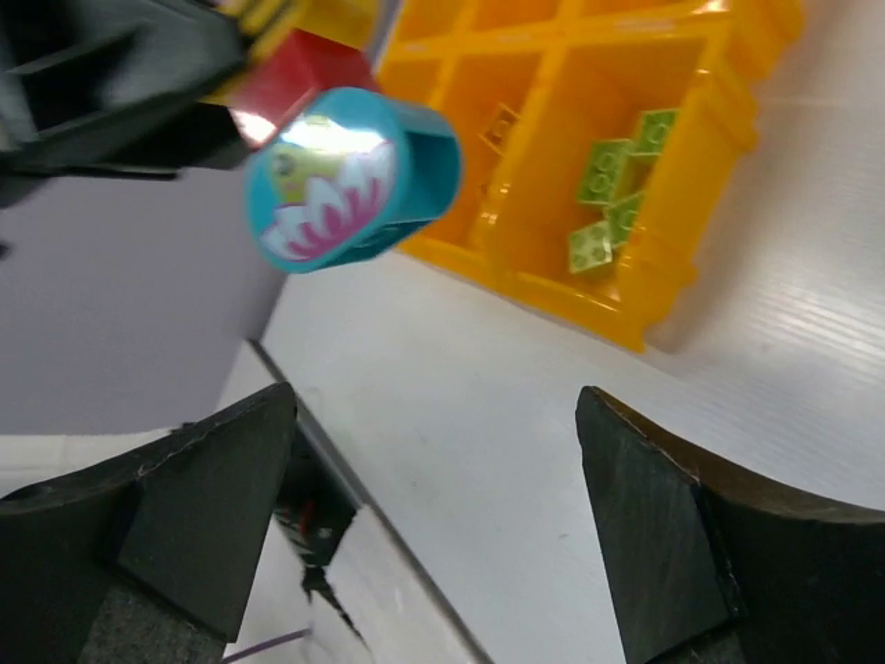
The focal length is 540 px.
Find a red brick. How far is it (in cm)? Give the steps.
Location: (297, 80)
Edges: (230, 112), (353, 49)
Apparent size = sqrt((353 - 230)^2 + (112 - 49)^2) = 138 px
True size ≈ 4.1 cm
Depth = focal length * true size / apparent size = 540 * 4.1 / 138 = 16.0 cm
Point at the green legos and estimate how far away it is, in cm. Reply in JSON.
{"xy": [602, 173], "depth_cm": 38.8}
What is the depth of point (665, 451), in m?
0.095
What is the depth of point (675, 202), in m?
0.301
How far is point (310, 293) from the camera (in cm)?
71.5
